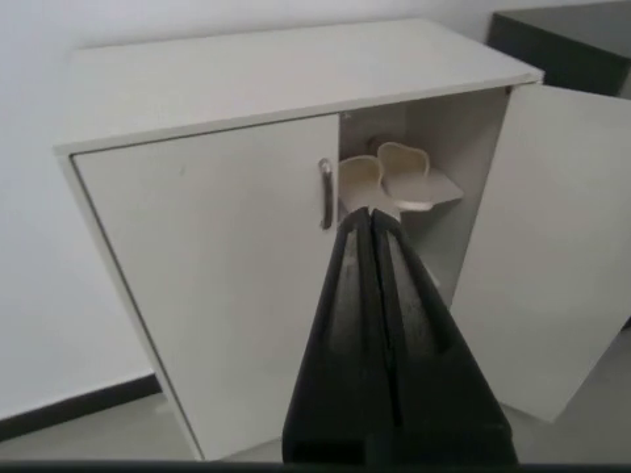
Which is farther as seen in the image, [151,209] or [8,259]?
[8,259]

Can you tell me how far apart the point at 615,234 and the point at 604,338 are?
7.36 inches

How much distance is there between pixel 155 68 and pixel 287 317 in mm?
335

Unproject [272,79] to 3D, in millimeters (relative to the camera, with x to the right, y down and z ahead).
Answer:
(-44, -162, 447)

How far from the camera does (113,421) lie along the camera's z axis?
94.4 centimetres

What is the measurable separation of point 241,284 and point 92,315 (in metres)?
0.46

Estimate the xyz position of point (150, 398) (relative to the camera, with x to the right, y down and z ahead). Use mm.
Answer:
(-372, 367, 982)

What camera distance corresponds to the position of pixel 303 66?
48.0 cm

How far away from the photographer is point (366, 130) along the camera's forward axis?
0.77 meters

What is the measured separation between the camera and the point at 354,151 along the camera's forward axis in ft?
2.53

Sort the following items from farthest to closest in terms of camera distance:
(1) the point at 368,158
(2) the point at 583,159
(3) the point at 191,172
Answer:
(1) the point at 368,158
(2) the point at 583,159
(3) the point at 191,172

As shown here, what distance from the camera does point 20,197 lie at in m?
0.64

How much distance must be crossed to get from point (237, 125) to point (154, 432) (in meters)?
0.80

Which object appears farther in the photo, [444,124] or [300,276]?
[444,124]

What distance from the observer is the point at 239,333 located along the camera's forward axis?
557mm

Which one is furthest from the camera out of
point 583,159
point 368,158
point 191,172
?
point 368,158

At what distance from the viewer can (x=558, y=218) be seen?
550 mm

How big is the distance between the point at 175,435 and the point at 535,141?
2.898 feet

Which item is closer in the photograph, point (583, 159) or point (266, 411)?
point (583, 159)

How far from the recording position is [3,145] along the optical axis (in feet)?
1.95

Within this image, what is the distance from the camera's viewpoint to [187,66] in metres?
0.48

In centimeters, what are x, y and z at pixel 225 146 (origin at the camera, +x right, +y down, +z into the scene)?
(-8.1, -8.1, 39.4)

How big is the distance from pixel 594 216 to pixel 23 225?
0.81 m
